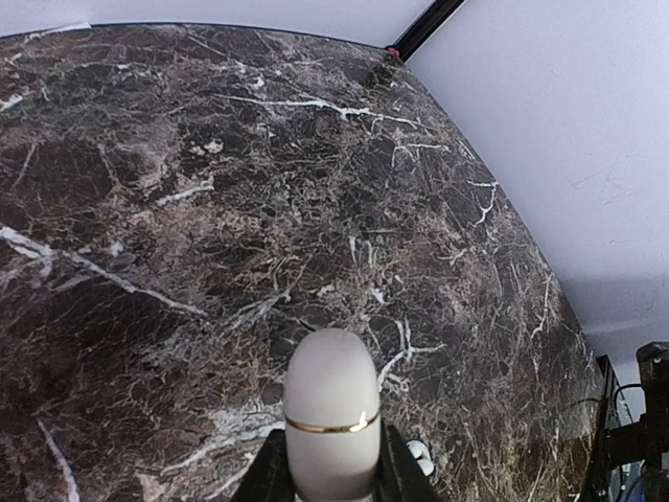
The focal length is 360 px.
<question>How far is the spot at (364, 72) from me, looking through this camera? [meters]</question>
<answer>Close to 0.45 m.</answer>
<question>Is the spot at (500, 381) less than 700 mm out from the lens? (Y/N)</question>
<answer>Y</answer>
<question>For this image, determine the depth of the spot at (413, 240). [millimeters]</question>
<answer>It's roughly 325 mm from the lens.</answer>
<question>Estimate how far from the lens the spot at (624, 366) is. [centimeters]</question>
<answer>It's 51 cm away.</answer>
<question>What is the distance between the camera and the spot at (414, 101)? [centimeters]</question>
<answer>It's 49 cm away.</answer>
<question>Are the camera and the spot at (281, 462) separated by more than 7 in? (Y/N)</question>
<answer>N</answer>
